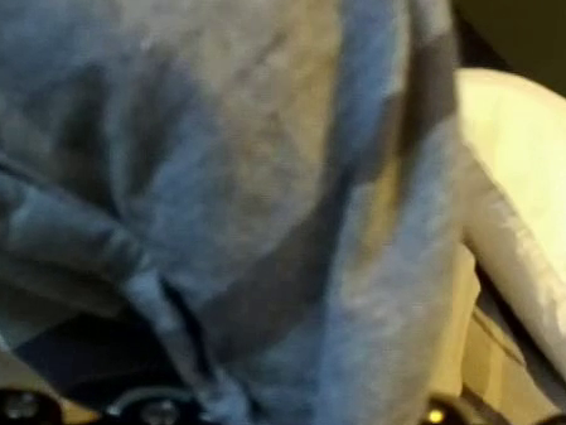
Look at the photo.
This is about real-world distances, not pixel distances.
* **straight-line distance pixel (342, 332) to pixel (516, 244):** 19.6 in
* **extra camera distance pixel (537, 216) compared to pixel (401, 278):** 19.2 in
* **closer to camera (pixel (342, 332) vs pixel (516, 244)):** pixel (342, 332)
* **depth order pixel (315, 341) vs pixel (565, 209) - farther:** pixel (565, 209)
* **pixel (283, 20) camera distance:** 4.6 in
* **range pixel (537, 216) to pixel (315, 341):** 19.9 in
